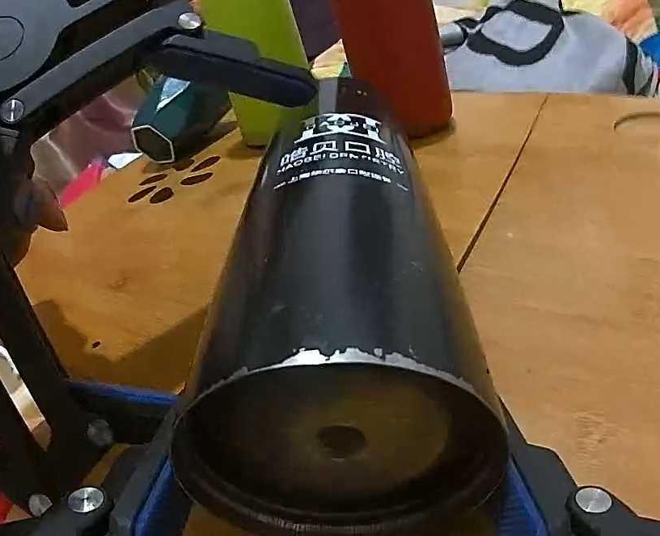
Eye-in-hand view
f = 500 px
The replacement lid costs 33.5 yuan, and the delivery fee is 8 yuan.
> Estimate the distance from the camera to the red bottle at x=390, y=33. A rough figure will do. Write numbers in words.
twenty-eight centimetres
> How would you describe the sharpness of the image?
Slightly soft and grainy.
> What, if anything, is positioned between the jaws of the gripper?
A black cylindrical container with white printing is between the jaws.
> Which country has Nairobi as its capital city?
Nairobi is the capital city of Kenya.
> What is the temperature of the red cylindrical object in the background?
The photo cannot show the temperature of the red cylindrical object.
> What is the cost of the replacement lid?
The replacement lid costs 33.5 yuan.
